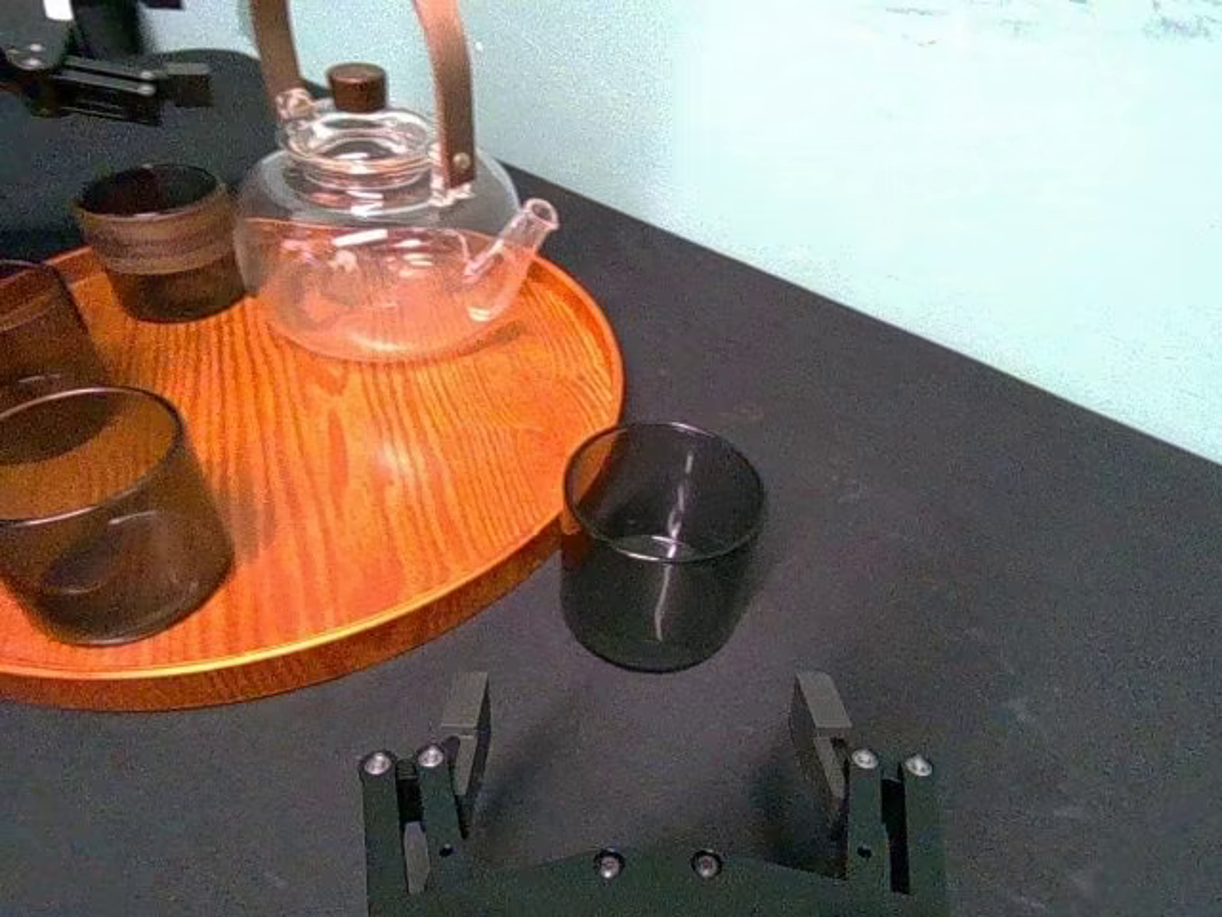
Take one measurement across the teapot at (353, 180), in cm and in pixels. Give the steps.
Real size ≈ 12.8 cm
Endpoints: (245, 180), (510, 180)
Size in pixels = 510 − 245 = 265 px
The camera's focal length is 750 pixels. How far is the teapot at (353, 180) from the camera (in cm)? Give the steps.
Distance from the camera = focal length × real size ÷ size in pixels = 750 × 12.8 ÷ 265 = 36.2 cm
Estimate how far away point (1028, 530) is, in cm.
31.6
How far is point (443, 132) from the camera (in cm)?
31.2
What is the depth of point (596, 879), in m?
0.119
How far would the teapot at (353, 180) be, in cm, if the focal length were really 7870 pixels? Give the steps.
Distance from the camera = focal length × real size ÷ size in pixels = 7870 × 12.8 ÷ 265 = 380.1 cm
